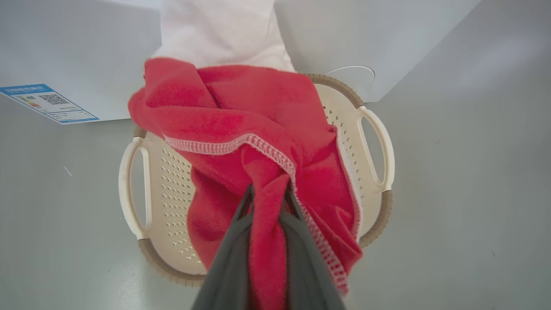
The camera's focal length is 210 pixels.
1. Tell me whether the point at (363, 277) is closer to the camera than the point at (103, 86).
no
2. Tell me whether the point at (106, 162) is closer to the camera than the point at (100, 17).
no
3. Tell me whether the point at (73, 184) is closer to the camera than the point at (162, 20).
no
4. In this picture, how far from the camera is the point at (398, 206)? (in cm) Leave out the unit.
37.9
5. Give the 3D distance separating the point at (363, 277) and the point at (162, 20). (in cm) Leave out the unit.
43.4
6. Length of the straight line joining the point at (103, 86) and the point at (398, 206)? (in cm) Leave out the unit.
49.7
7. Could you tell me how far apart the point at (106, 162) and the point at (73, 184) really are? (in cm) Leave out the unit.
6.5
